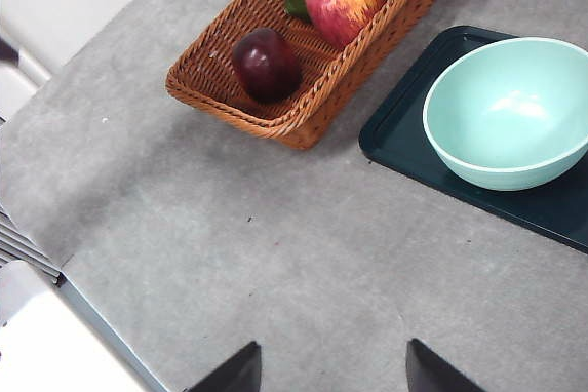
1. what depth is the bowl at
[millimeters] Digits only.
371
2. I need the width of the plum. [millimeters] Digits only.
60
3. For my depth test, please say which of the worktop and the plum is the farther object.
plum
